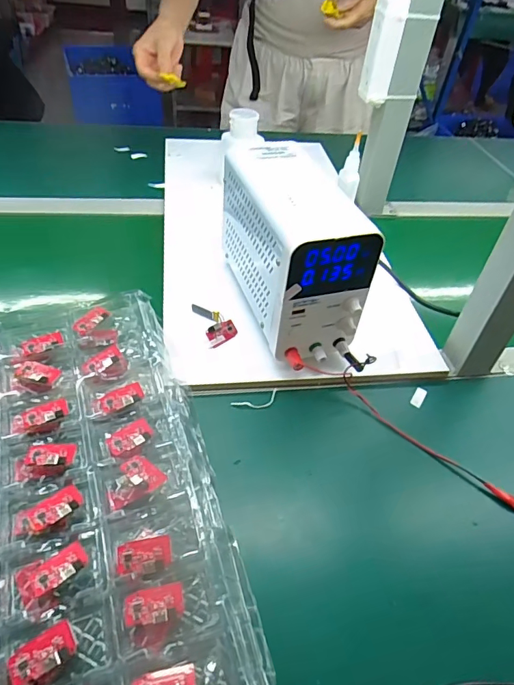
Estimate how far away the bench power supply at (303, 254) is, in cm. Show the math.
Opposite edges: (280, 142), (280, 361)
Real size ~ 22.9 cm
Size in pixels = 361 - 142 = 219 px
Focal length ~ 460 px
Depth = focal length * real size / size in pixels = 460 * 22.9 / 219 = 48.1 cm
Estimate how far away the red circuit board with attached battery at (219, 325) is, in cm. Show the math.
Opposite edges: (193, 304), (215, 348)
Real size ~ 5.4 cm
Size in pixels = sqrt((215 - 193)**2 + (348 - 304)**2) = 49 px
Depth = focal length * real size / size in pixels = 460 * 5.4 / 49 = 50.7 cm
